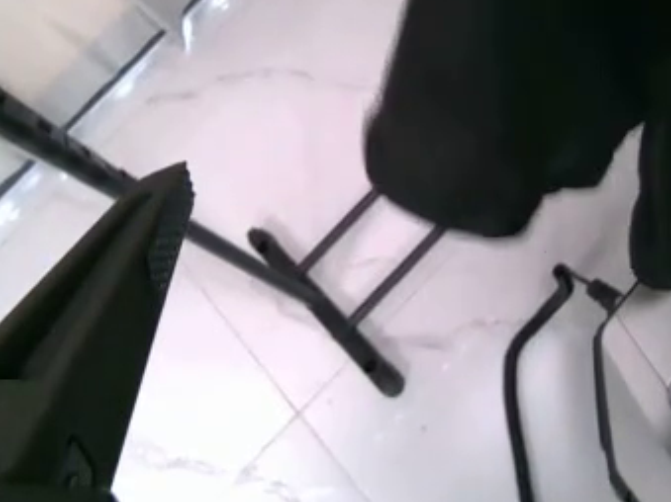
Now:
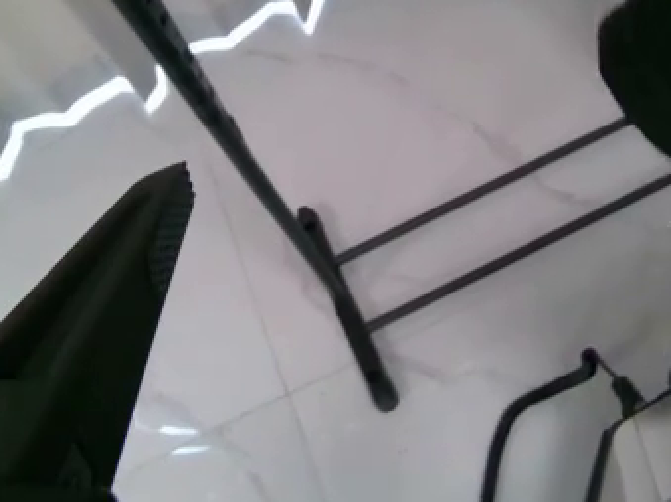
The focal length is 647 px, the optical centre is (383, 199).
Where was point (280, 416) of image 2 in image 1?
[297, 436]
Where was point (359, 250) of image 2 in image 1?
[318, 251]
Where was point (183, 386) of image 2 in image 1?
[196, 443]
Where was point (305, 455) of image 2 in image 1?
[334, 464]
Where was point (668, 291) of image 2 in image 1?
[620, 182]
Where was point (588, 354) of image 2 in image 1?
[560, 270]
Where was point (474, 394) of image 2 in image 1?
[472, 347]
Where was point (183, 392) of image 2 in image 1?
[198, 449]
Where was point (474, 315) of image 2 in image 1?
[447, 272]
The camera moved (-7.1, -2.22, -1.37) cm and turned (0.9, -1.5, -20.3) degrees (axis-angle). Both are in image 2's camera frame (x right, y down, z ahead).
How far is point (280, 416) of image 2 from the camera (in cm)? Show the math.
Match in image 1: (297, 436)
Lens distortion: small
With the camera's turn undone = (297, 436) rotated by (-0.9, 1.5, 20.3) degrees = (235, 404)
Parallax in x = 235 − 280 = -45 px
Pixels from centre = 235 − 383 = -148 px
Depth = (focal length × move right − pixels from centre × move ahead) / parallax = (647 × (-7.1) − (-148) × (-1.37)) / (-45) = (-4593.7 − 202.76) / (-45) = -4796.46 / (-45) = 106.6 cm
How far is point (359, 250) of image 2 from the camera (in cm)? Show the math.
Match in image 1: (318, 251)
Lens distortion: small
With the camera's turn undone = (318, 251) rotated by (-0.9, 1.5, 20.3) degrees = (319, 238)
Parallax in x = 319 − 359 = -40 px
Pixels from centre = 319 − 383 = -64 px
Depth = (focal length × move right − pixels from centre × move ahead) / parallax = (647 × (-7.1) − (-64) × (-1.37)) / (-40) = (-4593.7 − 87.68) / (-40) = -4681.38 / (-40) = 117.0 cm
